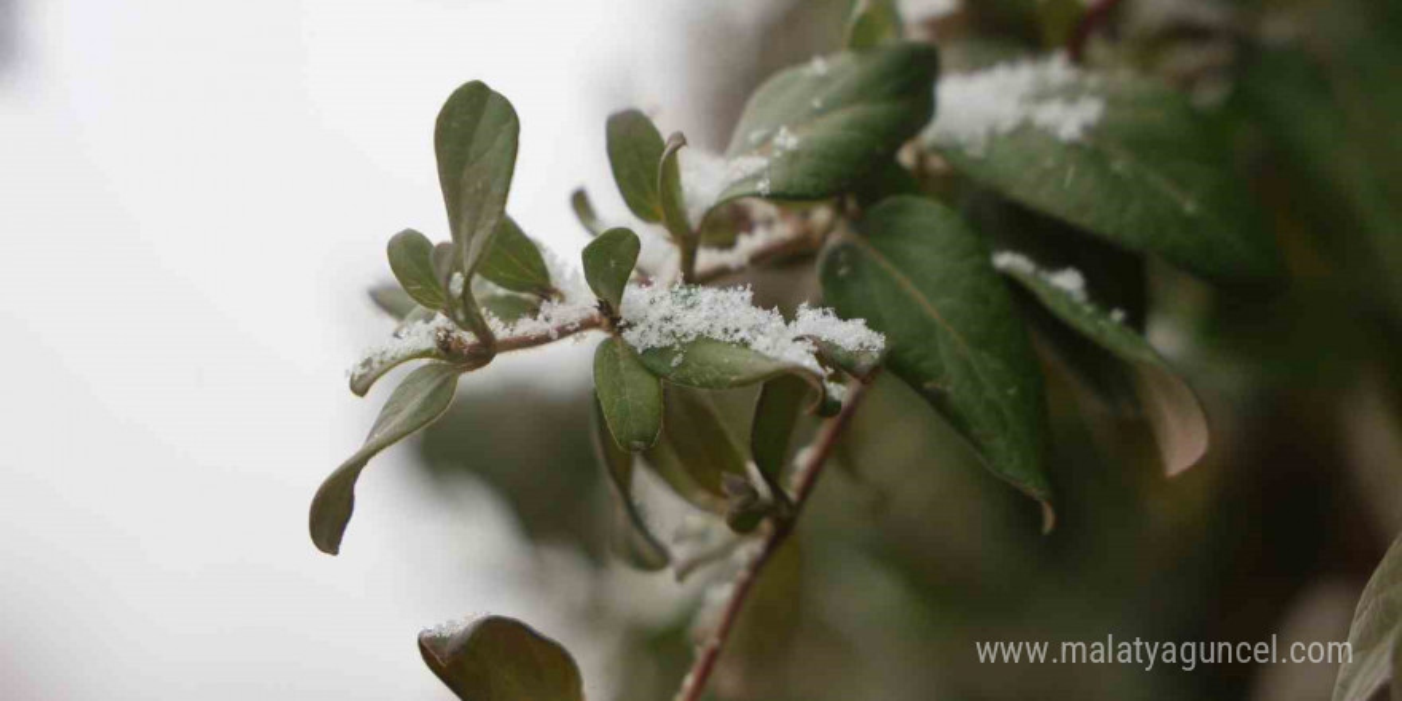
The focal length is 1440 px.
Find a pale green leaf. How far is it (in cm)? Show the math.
Location: (945, 330)
Edges: (869, 212), (1050, 521)
Apparent span = √((1050 - 869)² + (521 - 212)²) = 358 px
True span ≈ 4.6 cm
Distance from the camera = focal length · true span / apparent span = 1440 · 4.6 / 358 = 18.5 cm
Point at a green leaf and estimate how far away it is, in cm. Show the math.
Location: (1130, 177)
Edges: (935, 123), (1267, 231)
Apparent span = √((1267 - 935)² + (231 - 123)²) = 349 px
True span ≈ 5.2 cm
Distance from the camera = focal length · true span / apparent span = 1440 · 5.2 / 349 = 21.5 cm
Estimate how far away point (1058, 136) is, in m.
0.217
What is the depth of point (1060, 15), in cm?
26.2
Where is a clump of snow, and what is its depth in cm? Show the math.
Location: (735, 324)
Edges: (623, 308), (885, 343)
Apparent span = √((885 - 623)² + (343 - 308)²) = 264 px
True span ≈ 2.9 cm
Distance from the camera = focal length · true span / apparent span = 1440 · 2.9 / 264 = 15.8 cm
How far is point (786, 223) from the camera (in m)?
0.215
